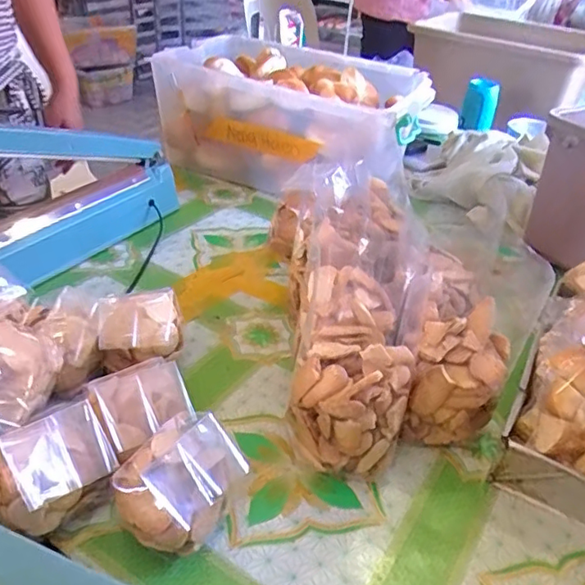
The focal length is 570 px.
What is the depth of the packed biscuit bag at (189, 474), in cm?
48.1
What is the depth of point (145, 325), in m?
0.606
